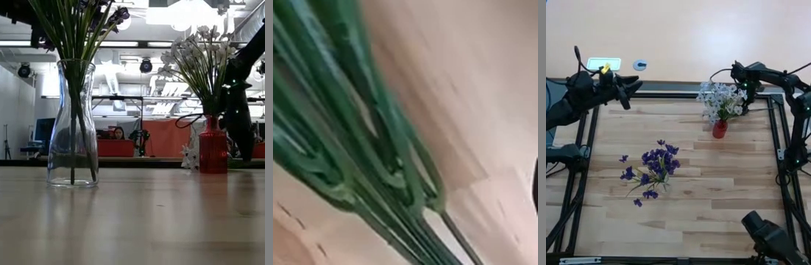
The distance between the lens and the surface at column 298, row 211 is 14.7 cm.
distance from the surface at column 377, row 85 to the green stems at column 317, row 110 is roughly 1.7 cm
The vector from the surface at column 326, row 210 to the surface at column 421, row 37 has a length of 6.3 cm.
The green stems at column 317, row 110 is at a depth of 12.4 cm.
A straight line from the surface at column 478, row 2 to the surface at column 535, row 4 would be 1.4 cm long.
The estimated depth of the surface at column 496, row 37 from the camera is 11.9 cm.
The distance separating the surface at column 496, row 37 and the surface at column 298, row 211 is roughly 7.9 cm.
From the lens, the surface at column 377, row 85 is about 12.2 cm away.
